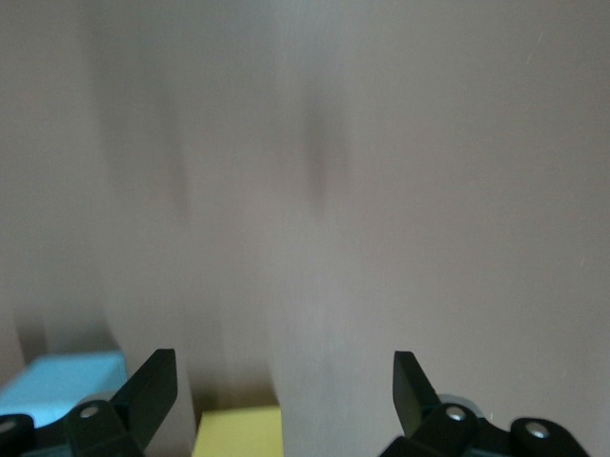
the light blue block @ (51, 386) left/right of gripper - Left.
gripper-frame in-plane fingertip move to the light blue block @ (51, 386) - Left by 16 centimeters; down by 5 centimeters.
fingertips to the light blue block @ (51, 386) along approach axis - 7 centimeters.
